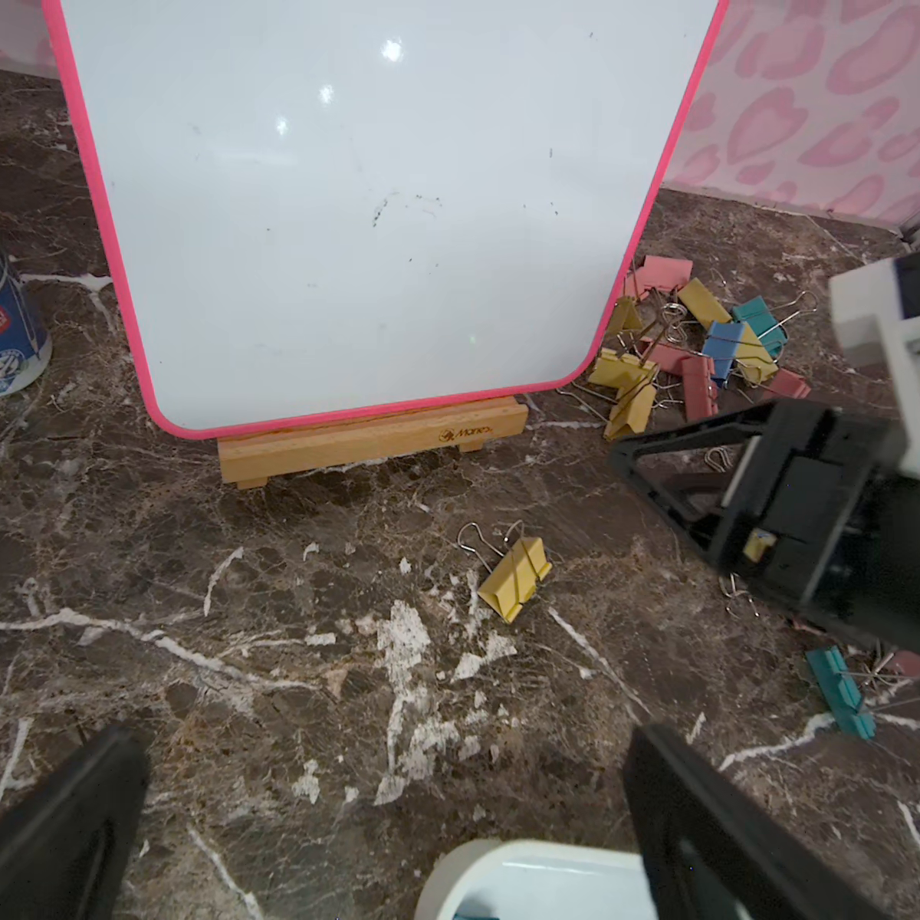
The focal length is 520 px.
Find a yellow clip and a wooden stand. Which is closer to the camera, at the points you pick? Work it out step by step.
Yellow clip: pixel (701, 301), depth: about 47.0 cm
Wooden stand: pixel (256, 458), depth: about 28.0 cm
Depths: 28.0 < 47.0
Closer: wooden stand
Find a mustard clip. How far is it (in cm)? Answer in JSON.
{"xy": [521, 570], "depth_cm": 32.8}
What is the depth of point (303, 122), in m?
0.209
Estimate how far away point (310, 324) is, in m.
0.263
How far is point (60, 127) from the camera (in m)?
0.418
